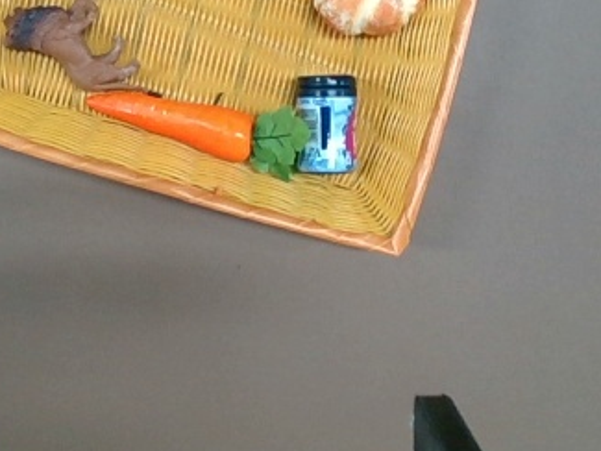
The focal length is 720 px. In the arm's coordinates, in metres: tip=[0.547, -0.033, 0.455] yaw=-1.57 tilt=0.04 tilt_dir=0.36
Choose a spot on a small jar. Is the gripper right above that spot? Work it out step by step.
Small jar: at (326, 102)
Spot straight below the gripper: (243, 182)
Offset right in the picture ≈ 0.066 m
Offset up in the picture ≈ 0.065 m
Picture right, in the arm's axes = (cos(yaw), sin(yaw)) = (cos(-1.57), sin(-1.57)) = (0.001, -1.000)
Picture up, in the arm's axes = (-sin(yaw), cos(yaw)) = (1.000, 0.001)
Move = offset right * picture right + offset up * picture up = 0.066 * (0.001, -1.000) + 0.065 * (1.000, 0.001) = (0.065, -0.066) m
New position = tip + move = (0.547, -0.033) + (0.065, -0.066) = (0.612, -0.099) m
Distance to move = sqrt(0.065^2 + (-0.066)^2) = 0.093 m
Lined up (within 0.02 m)? 0.093 >= 0.02, so no
